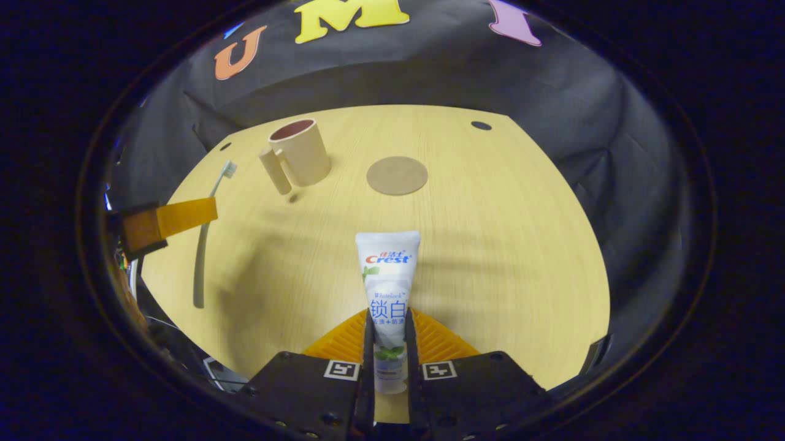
width across the coaster at [396, 175] (cm) ... 8.7
